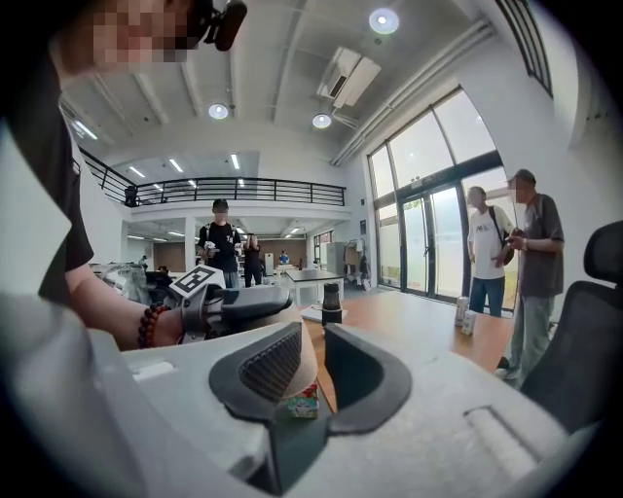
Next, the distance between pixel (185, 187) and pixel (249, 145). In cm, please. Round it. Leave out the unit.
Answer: 263
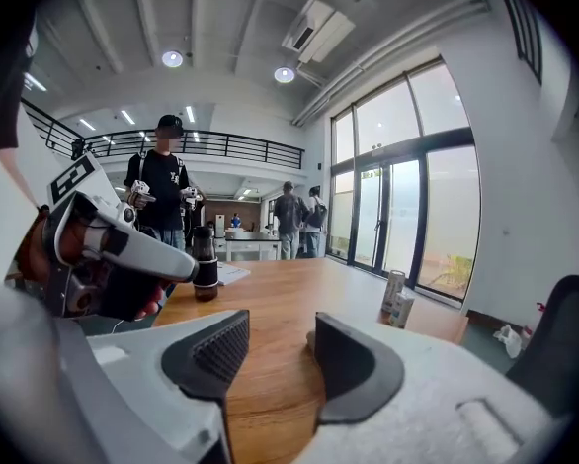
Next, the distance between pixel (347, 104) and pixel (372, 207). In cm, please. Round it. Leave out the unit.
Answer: 299
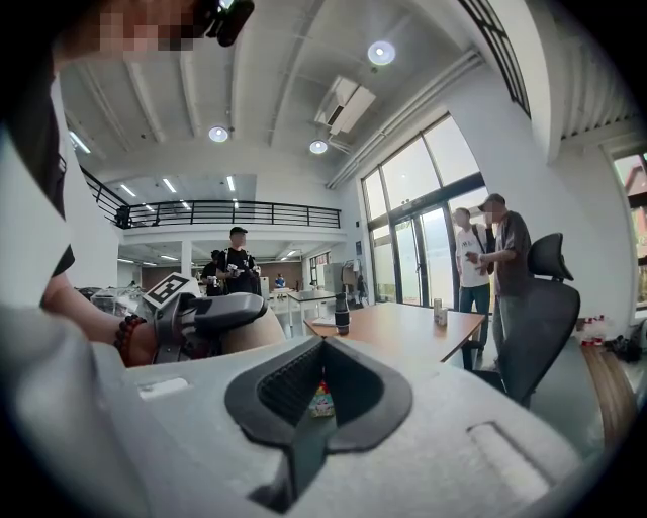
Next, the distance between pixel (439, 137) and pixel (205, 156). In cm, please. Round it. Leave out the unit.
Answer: 705
